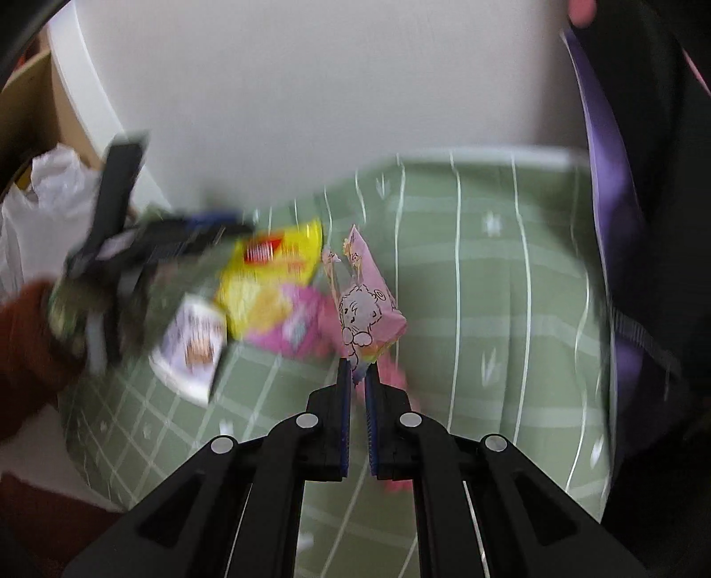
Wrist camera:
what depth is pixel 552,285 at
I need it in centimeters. 13.1 centimeters
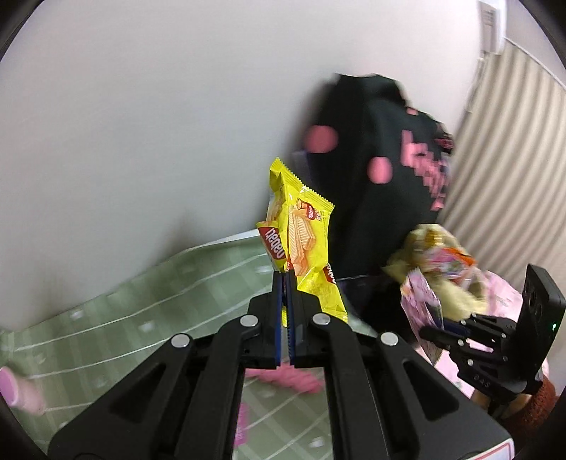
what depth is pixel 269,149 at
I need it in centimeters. 26.4 centimeters
